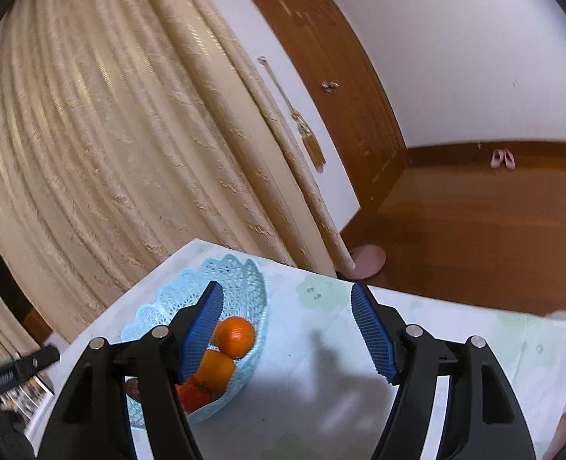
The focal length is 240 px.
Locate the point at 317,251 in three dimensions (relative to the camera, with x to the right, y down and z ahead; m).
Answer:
(0.157, 0.098, 1.048)

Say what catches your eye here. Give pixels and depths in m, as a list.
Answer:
- orange [235, 336]: 0.179 m
- wooden door [341, 90]: 1.377 m

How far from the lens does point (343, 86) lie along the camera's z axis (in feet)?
4.562

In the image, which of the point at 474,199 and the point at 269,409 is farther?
the point at 474,199

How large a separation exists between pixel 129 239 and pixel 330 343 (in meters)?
0.769

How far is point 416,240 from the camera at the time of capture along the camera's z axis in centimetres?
124.7

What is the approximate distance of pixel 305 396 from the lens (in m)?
0.136

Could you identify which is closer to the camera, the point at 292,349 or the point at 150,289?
the point at 292,349

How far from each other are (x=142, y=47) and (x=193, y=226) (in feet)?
2.479

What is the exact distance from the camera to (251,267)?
0.740ft

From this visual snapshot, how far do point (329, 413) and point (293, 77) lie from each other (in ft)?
4.589

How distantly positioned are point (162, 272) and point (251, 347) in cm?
40.4

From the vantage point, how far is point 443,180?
1.561 m

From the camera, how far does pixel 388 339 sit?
0.072 meters

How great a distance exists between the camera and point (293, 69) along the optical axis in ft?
3.665

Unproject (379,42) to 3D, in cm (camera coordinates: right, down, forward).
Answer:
(85.7, -166.9, 145.3)

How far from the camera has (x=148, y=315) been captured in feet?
0.833

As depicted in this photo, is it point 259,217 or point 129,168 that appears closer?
point 129,168
